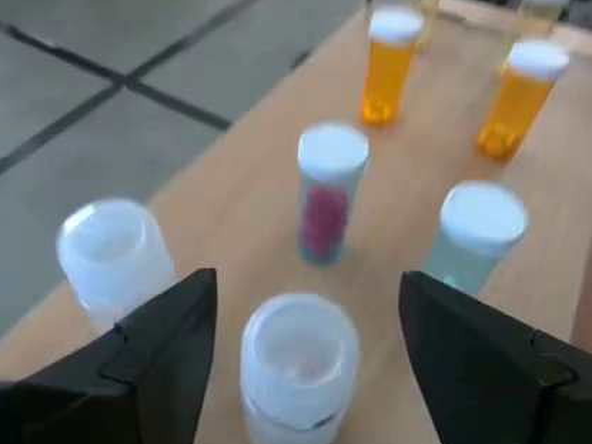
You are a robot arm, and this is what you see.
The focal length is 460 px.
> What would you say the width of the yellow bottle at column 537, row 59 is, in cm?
2.2
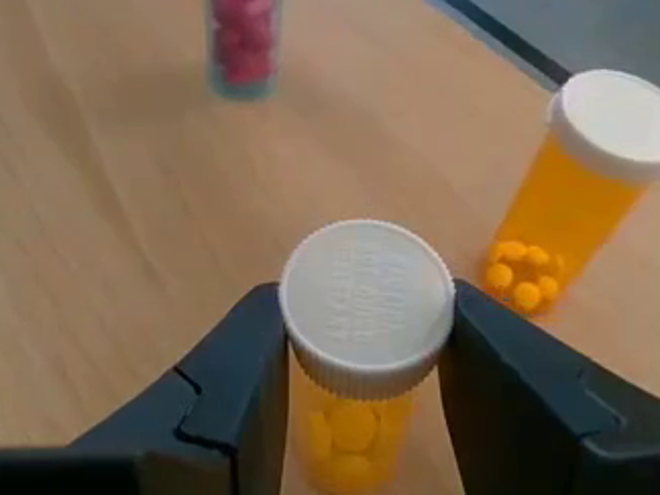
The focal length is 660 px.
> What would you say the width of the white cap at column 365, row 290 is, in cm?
2.5
